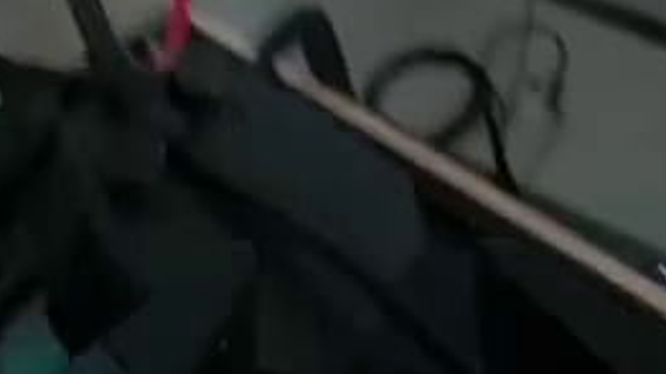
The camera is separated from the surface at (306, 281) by 6.8 inches.
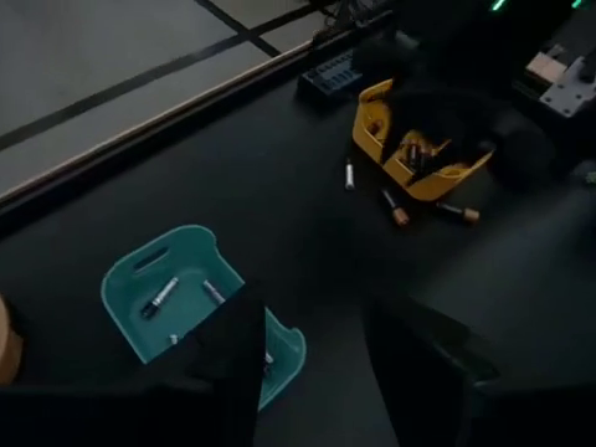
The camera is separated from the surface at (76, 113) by 62.0 inches.
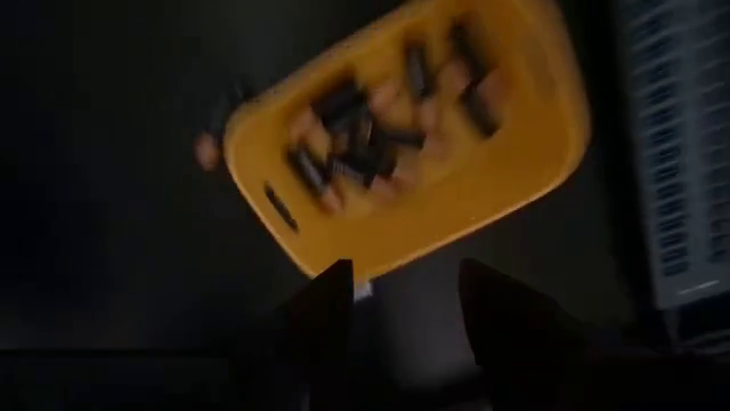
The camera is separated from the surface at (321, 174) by 8.7 inches.
